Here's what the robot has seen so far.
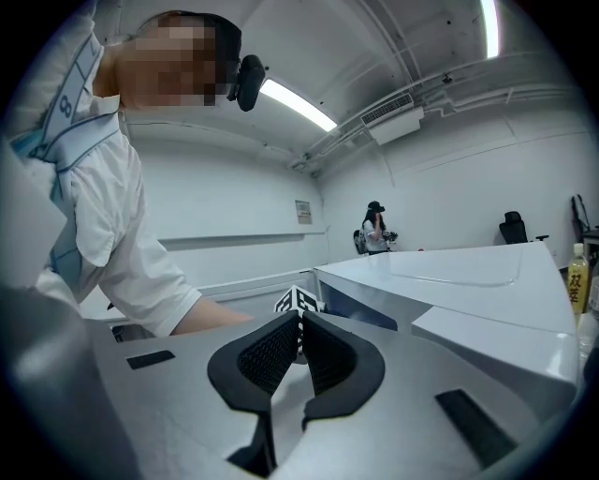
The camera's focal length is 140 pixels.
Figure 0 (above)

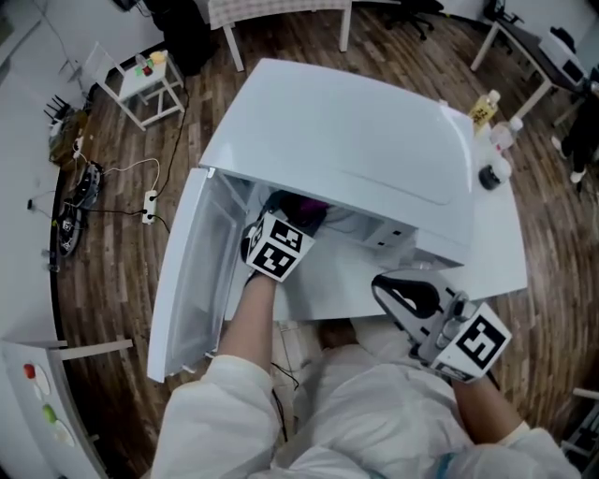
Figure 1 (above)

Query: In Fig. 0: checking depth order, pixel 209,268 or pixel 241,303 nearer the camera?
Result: pixel 241,303
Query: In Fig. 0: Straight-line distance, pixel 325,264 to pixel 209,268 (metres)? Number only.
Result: 2.46
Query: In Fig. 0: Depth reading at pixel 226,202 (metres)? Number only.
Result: 2.08
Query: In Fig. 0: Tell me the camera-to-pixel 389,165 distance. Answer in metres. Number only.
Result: 2.25
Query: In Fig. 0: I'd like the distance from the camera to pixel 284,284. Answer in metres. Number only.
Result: 0.36
